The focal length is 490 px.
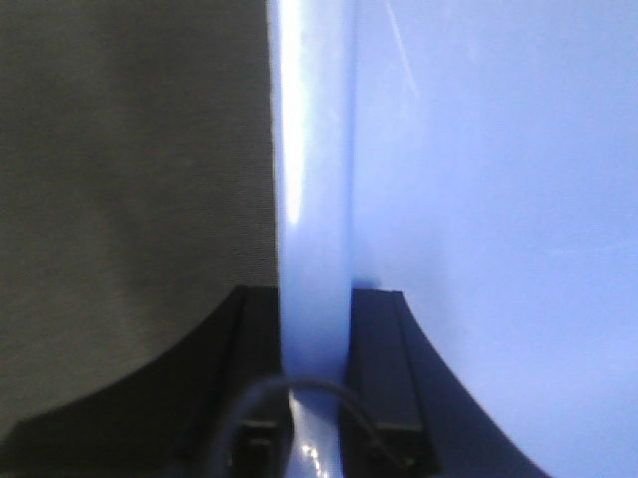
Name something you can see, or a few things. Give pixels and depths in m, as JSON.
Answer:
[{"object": "tray floor", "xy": [497, 198], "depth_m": 0.138}]

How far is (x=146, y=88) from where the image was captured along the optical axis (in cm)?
27.8

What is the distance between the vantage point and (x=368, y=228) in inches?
5.43

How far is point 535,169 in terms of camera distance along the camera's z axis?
137 millimetres

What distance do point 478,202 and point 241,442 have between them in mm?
95

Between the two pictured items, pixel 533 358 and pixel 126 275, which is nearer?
pixel 533 358

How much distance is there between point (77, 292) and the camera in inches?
10.69

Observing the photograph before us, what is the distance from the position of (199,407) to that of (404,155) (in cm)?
9.0

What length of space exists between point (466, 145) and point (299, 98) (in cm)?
7.1

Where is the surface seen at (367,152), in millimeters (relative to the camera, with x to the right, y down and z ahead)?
(16, -17, 134)

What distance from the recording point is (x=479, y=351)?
0.505ft

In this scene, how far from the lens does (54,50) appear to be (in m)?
0.275

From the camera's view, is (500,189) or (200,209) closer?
(500,189)

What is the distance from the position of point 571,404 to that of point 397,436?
0.121 m

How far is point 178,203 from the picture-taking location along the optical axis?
0.906 ft

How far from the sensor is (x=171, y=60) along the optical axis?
0.278 m

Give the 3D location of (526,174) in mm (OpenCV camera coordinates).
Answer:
(61, -12, 137)

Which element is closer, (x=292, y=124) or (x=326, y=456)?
(x=292, y=124)
